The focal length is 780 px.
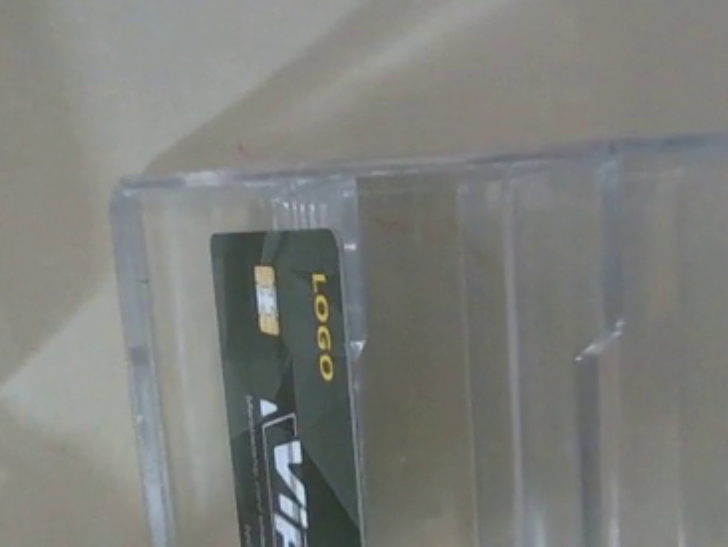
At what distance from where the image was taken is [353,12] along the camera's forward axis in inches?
5.93

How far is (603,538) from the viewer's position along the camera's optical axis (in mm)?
150

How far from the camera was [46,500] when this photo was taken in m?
0.163

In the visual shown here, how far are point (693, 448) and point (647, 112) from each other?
6.6cm

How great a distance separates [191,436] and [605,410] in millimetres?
83

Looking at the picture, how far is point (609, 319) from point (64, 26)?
117mm

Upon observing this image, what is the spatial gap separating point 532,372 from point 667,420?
0.029 metres

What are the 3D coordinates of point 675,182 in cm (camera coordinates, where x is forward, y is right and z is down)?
(14.6, 5.9, -1.7)

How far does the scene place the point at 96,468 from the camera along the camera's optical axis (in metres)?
0.162

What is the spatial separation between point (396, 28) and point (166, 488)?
10.2cm

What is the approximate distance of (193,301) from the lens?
0.515 ft

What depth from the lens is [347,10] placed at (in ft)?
0.494

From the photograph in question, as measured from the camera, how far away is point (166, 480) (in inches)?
6.30

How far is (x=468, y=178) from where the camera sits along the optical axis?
0.149 meters

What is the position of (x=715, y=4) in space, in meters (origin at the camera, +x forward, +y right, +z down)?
(0.145, 0.066, -0.050)

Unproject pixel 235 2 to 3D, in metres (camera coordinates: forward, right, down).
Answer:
(0.152, -0.024, -0.050)

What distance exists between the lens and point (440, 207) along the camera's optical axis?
0.489 ft

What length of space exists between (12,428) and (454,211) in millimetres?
100
